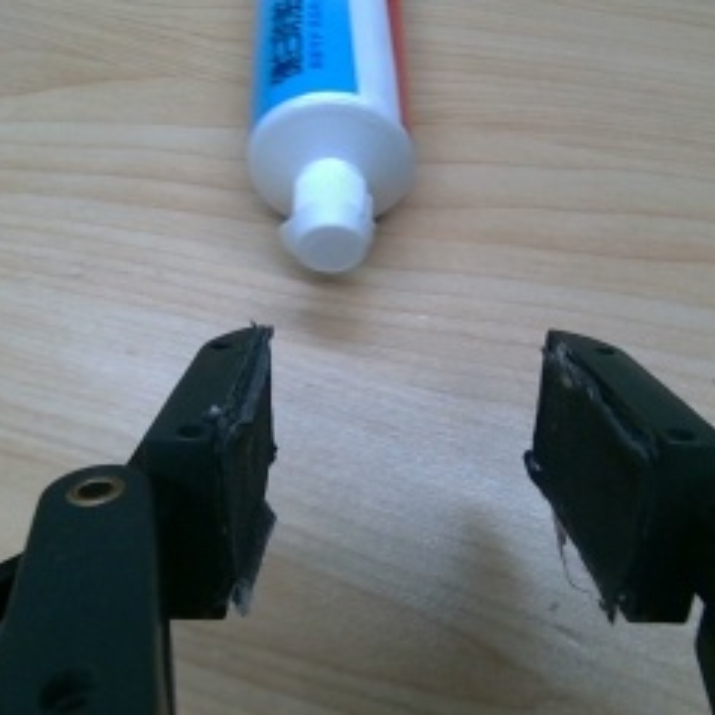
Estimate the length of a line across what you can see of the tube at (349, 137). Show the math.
Actual span ≈ 3.5 cm
Opposite edges: (248, 137), (409, 137)
Span in the image = 409 − 248 = 161 px
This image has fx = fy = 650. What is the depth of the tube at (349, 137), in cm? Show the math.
Depth = focal length × actual span / span in the image = 650 × 3.5 / 161 = 14.1 cm
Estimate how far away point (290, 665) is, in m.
0.113
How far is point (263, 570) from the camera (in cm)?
12.1
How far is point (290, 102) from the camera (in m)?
0.135
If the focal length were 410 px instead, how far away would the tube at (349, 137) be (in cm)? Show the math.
Depth = focal length × actual span / span in the image = 410 × 3.5 / 161 = 8.9 cm
